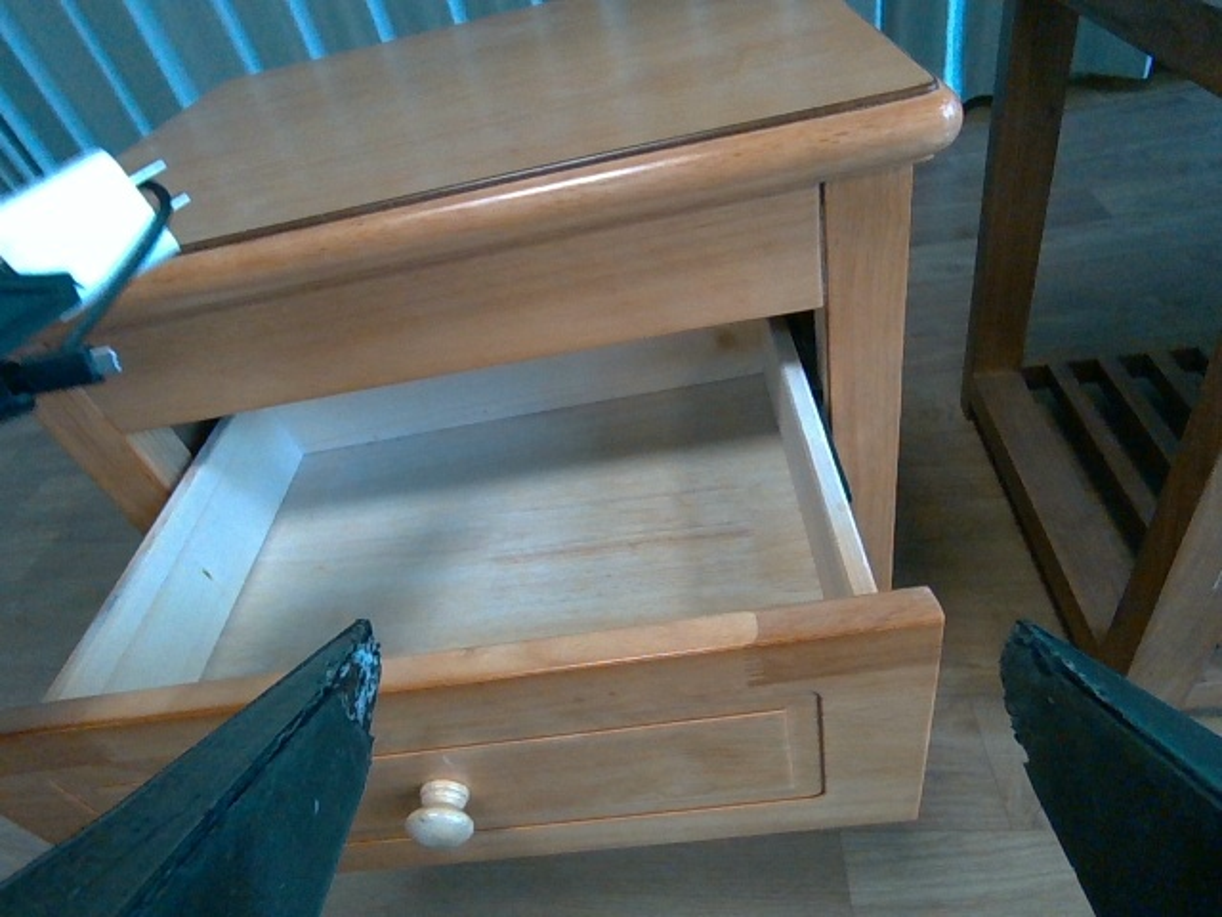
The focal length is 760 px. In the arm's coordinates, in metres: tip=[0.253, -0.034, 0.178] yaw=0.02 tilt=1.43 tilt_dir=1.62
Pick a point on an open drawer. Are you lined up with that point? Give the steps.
Open drawer: at (812, 469)
Spot straight below the gripper: below the image
Gap right in the image ≈ 0.049 m
Gap up in the image ≈ 0.195 m
Image right, in the arm's axes = (cos(yaw), sin(yaw)) = (cos(0.02), sin(0.02)) = (1.000, 0.020)
Image up, in the arm's axes = (-sin(yaw), cos(yaw)) = (-0.020, 1.000)
Move = gap right · image right + gap up · image up = 0.049 · (1.000, 0.020) + 0.195 · (-0.020, 1.000) = (0.045, 0.196) m
Goal = tip + move = (0.253, -0.034) + (0.045, 0.196) = (0.298, 0.162) m
Distance to move = √(0.045² + 0.196²) = 0.201 m
Lined up (within 0.02 m)? 0.201 ≥ 0.02, so no
